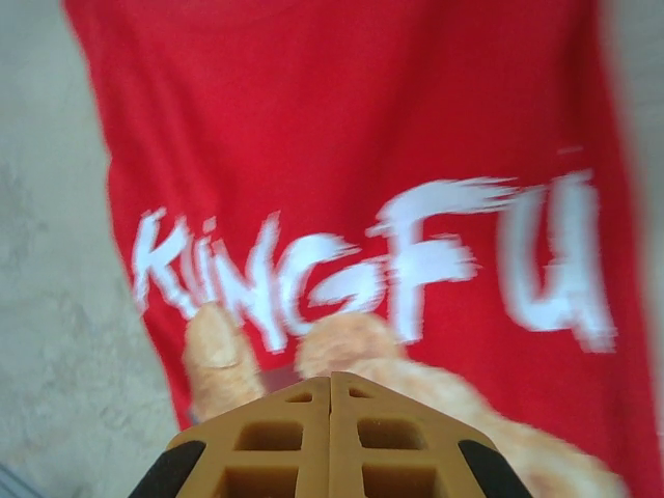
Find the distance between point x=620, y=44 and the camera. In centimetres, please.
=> Maybe 11.9 centimetres.
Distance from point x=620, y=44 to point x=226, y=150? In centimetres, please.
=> The distance is about 15.4 centimetres.
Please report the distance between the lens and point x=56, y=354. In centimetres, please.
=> It's roughly 38.2 centimetres from the lens.
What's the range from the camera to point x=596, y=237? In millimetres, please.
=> It's about 124 millimetres away.
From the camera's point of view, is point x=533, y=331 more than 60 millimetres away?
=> Yes.
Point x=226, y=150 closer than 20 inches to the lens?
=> Yes.
